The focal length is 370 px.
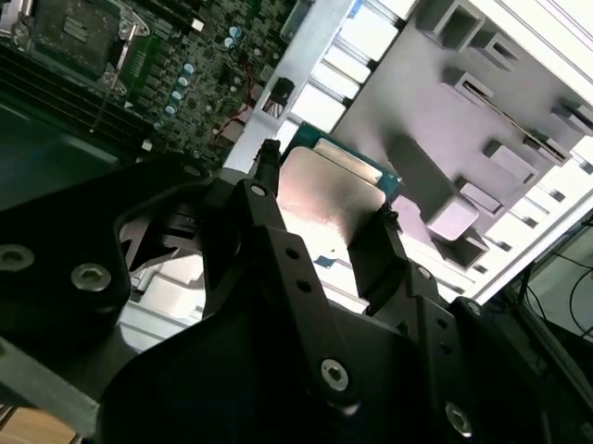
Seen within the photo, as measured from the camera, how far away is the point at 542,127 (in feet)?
1.182

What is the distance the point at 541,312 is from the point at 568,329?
18.6 centimetres

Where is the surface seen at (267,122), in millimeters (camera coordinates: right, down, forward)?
(-14, -51, 190)

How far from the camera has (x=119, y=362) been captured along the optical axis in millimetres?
62

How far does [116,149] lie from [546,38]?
1.325 feet

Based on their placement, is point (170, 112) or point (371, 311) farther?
point (170, 112)

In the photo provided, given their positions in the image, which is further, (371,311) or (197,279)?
(197,279)

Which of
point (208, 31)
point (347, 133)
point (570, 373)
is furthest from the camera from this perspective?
point (570, 373)

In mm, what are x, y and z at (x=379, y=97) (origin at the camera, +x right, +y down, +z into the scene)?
(80, -116, 345)

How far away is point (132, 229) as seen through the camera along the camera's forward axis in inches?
3.36

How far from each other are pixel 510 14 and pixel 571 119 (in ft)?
0.362

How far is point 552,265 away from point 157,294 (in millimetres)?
1524

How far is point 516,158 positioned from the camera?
0.364m

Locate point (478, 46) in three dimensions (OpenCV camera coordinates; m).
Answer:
(0.156, -0.148, 0.309)

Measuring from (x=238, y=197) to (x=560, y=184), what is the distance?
1.401 feet

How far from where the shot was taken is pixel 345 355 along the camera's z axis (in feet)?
0.217

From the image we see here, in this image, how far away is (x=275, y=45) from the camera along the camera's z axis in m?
0.305

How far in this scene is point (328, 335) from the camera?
0.069 m

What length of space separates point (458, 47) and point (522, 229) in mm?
247

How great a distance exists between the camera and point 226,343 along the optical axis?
0.068 m

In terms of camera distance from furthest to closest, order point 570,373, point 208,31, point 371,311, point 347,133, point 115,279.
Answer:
point 570,373
point 347,133
point 208,31
point 371,311
point 115,279

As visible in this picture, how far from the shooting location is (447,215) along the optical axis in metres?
0.248

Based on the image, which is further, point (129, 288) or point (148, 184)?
point (148, 184)
